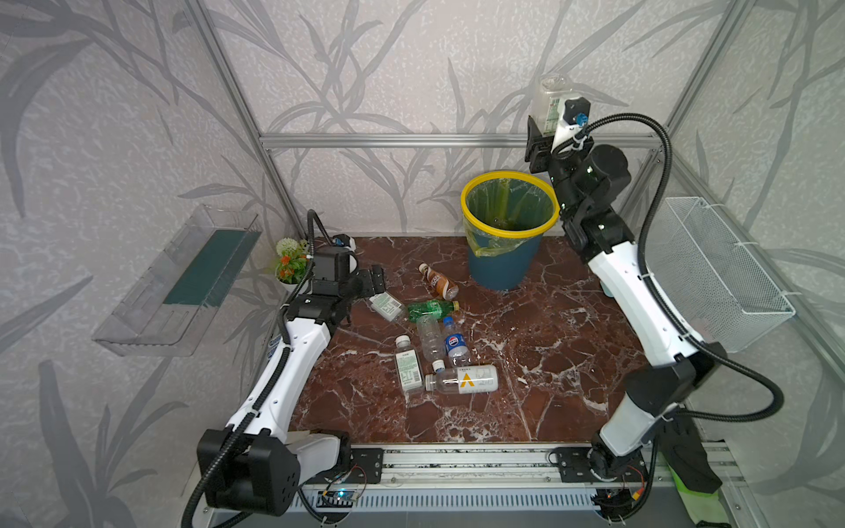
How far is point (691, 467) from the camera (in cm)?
73.9
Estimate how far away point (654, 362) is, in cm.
46.6
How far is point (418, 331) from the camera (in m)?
0.957
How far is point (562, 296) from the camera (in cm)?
106.7
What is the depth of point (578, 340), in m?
0.967
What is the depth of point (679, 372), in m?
0.430
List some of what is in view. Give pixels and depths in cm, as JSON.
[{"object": "clear Pepsi bottle blue cap", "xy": [458, 353], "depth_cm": 87.2}, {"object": "black green work glove", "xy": [687, 460], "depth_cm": 75.2}, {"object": "crushed green plastic bottle", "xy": [430, 308], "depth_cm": 99.4}, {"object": "clear unlabelled plastic bottle", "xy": [430, 329], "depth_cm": 92.8}, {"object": "blue bin with yellow rim", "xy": [502, 258], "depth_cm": 89.2}, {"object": "brown Nescafe coffee bottle", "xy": [439, 287], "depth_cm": 102.5}]
